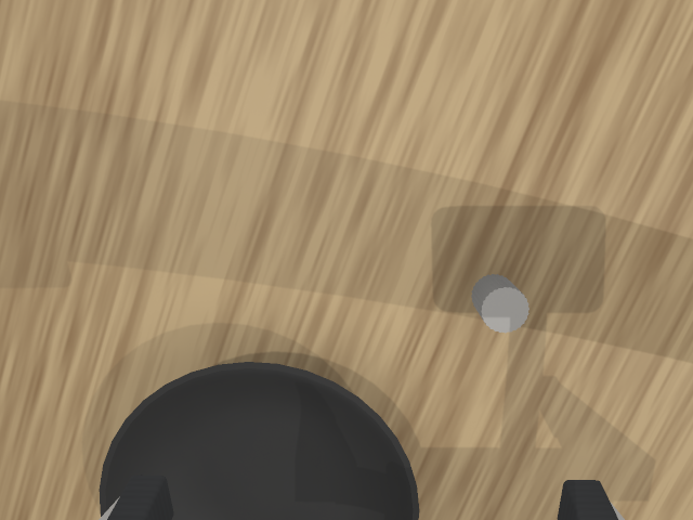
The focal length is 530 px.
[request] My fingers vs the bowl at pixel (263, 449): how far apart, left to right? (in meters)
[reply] 0.055 meters to the left
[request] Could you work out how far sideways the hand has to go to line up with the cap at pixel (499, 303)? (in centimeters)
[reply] 5.6 centimeters to the right
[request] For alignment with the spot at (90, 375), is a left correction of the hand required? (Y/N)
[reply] Y
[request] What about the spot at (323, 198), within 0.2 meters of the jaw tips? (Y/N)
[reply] Y
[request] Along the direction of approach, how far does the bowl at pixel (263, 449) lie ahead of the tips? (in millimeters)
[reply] About 114 millimeters
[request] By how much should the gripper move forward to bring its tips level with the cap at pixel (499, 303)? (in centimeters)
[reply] About 11.2 centimeters
